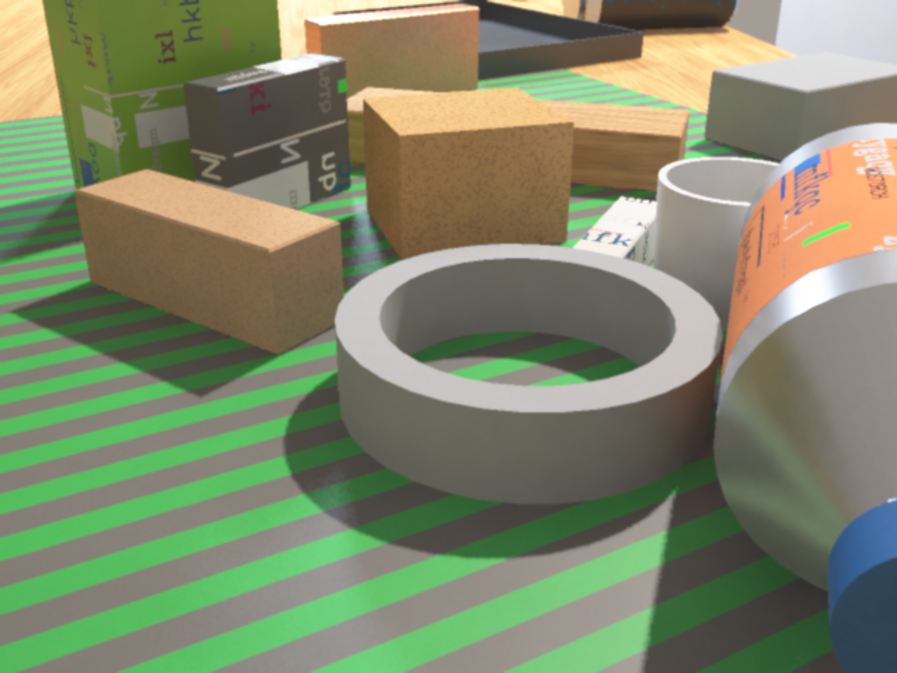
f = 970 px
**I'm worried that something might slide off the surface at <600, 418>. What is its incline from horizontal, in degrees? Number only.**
90

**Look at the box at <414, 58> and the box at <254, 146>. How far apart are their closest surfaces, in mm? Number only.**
122

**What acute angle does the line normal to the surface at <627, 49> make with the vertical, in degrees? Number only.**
90

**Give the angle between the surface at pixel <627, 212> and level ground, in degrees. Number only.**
0

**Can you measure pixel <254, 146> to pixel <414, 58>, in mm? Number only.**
217

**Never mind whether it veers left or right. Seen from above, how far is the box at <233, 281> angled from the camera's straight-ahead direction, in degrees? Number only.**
54

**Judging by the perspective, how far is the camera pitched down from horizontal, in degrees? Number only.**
27

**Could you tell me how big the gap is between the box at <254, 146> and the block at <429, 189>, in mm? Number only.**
22

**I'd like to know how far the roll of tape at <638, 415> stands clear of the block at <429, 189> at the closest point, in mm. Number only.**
52

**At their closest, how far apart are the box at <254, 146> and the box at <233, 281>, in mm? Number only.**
31

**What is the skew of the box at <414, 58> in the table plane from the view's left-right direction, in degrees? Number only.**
35

